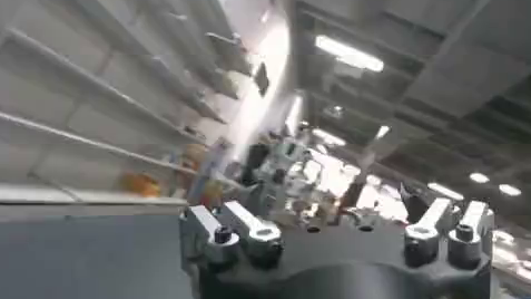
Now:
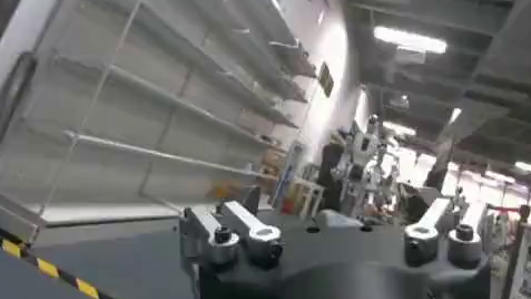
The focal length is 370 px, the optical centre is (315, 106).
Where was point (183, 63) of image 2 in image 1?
[105, 39]
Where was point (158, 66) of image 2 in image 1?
[74, 38]
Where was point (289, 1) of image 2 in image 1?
out of view
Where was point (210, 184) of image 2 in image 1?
[121, 172]
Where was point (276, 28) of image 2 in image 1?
[216, 20]
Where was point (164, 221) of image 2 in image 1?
[54, 207]
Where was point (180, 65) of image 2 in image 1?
[102, 41]
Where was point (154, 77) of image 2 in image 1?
[67, 49]
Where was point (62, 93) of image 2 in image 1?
out of view
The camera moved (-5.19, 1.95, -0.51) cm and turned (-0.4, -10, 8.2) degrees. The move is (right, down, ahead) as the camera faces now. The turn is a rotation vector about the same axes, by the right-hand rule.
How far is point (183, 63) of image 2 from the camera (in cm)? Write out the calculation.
Same point in image 1: (105, 39)
Lens distortion: small
Without the rotation = (105, 39) rotated by (0.4, 10, -8.2) degrees = (176, 66)
Parallax in x = 176 - 183 = -7 px, too small to triangulate
Estimated depth: about 243.2 cm
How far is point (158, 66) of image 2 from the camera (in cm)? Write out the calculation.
Same point in image 1: (74, 38)
Lens distortion: small
Without the rotation = (74, 38) rotated by (0.4, 10, -8.2) degrees = (151, 69)
Parallax in x = 151 - 158 = -7 px, too small to triangulate
Estimated depth: about 222.9 cm
